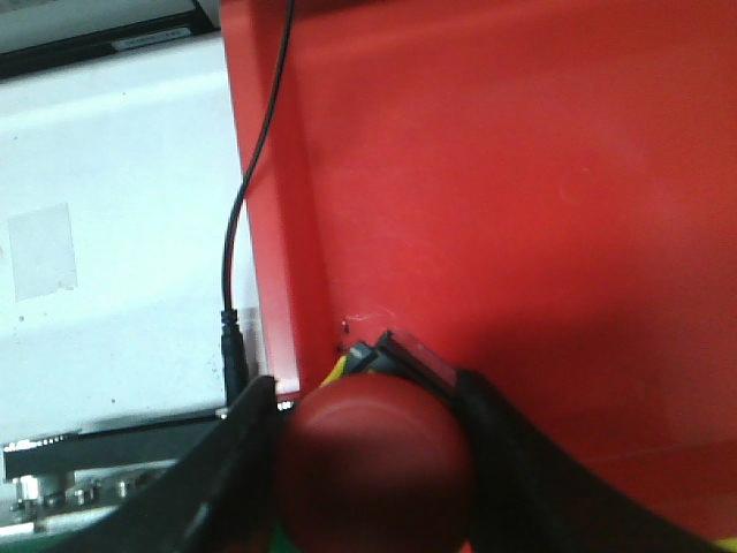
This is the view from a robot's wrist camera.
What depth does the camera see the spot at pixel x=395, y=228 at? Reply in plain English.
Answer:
The camera's distance to the spot at pixel x=395, y=228 comes out to 24.8 cm.
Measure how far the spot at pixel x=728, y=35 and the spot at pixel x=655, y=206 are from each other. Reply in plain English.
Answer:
In the real scene, the spot at pixel x=728, y=35 and the spot at pixel x=655, y=206 are separated by 8.3 cm, point to point.
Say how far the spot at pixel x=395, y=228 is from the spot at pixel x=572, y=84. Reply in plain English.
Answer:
From the spot at pixel x=395, y=228 to the spot at pixel x=572, y=84 it is 10.0 cm.
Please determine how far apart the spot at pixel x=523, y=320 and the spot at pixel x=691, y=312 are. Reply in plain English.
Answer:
From the spot at pixel x=523, y=320 to the spot at pixel x=691, y=312 it is 6.6 cm.
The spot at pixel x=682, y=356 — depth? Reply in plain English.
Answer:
The camera's distance to the spot at pixel x=682, y=356 comes out to 22.7 cm.
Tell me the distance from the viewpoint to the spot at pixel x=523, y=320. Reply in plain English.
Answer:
The z-distance from the camera to the spot at pixel x=523, y=320 is 23.6 cm.
